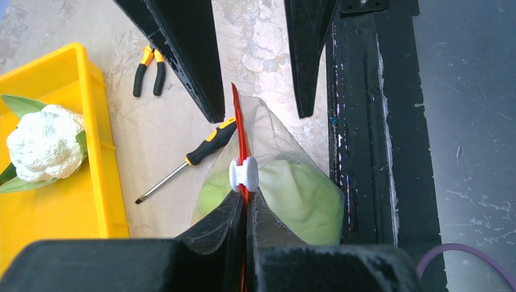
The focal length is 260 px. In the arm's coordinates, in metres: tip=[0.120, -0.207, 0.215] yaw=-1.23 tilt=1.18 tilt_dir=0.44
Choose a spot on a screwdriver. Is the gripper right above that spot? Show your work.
Screwdriver: pixel (217, 140)
Where the gripper would land: (248, 190)
Gap right in the image ≈ -0.094 m
Gap up in the image ≈ 0.102 m
Image right, in the arm's axes = (cos(yaw), sin(yaw)) = (cos(-1.23), sin(-1.23)) = (0.334, -0.942)
Image up, in the arm's axes = (-sin(yaw), cos(yaw)) = (0.942, 0.334)
Move = gap right · image right + gap up · image up = -0.094 · (0.334, -0.942) + 0.102 · (0.942, 0.334) = (0.065, 0.123) m
Target = tip + move = (0.120, -0.207) + (0.065, 0.123) = (0.185, -0.084) m
Length of the move = √(0.065² + 0.123²) = 0.139 m
Lined up (within 0.02 m)? 0.139 ≥ 0.02, so no
